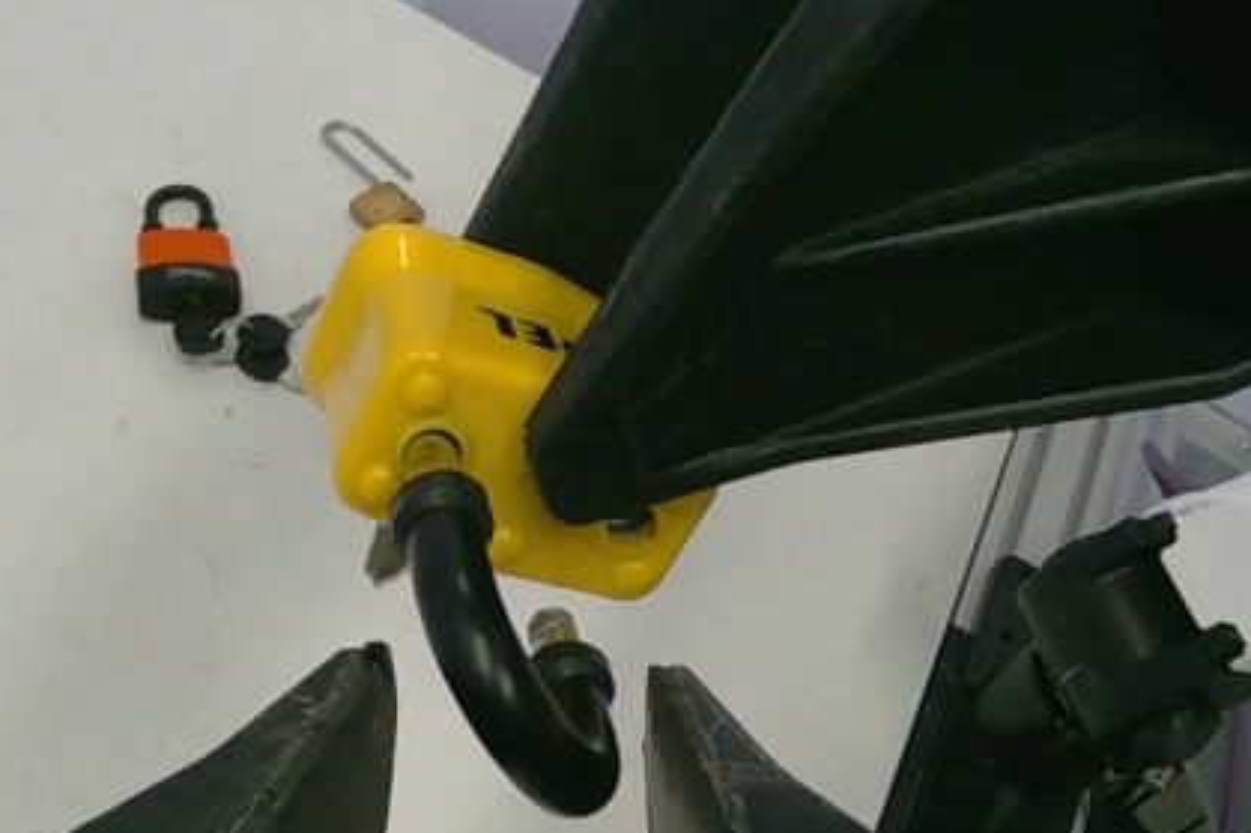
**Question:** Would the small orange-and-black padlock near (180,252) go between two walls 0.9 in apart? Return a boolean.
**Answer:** False

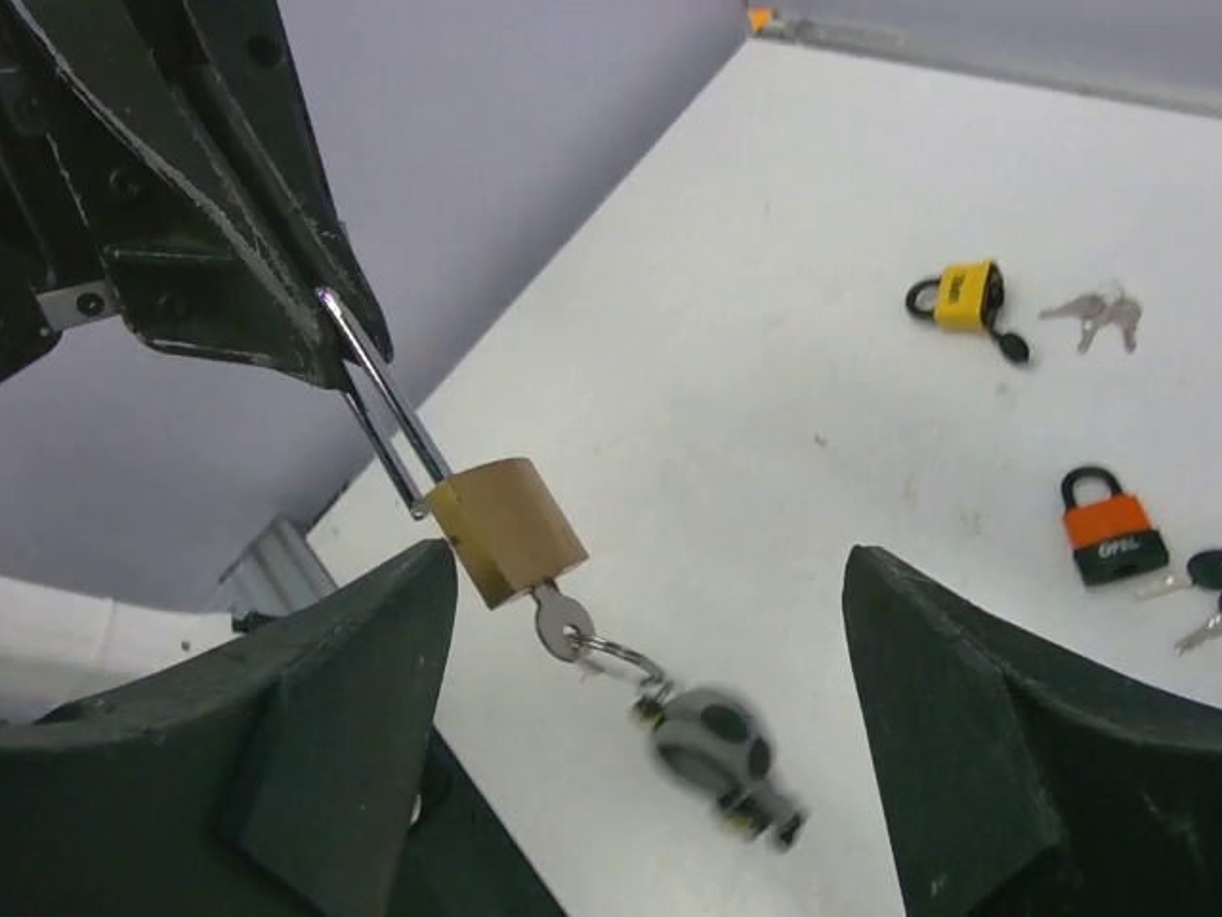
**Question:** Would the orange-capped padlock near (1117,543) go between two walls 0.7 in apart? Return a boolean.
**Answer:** False

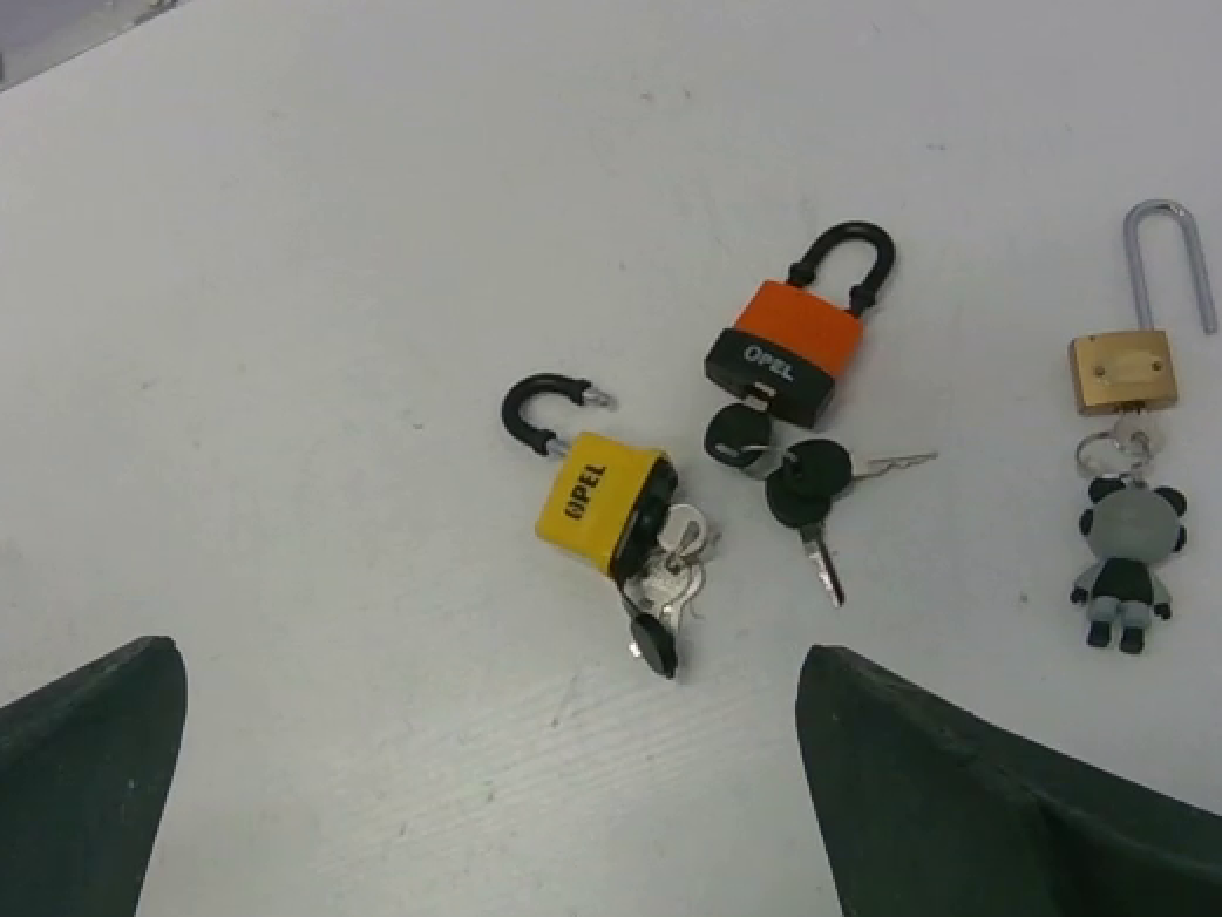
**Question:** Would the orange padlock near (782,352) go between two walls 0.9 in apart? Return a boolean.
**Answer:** False

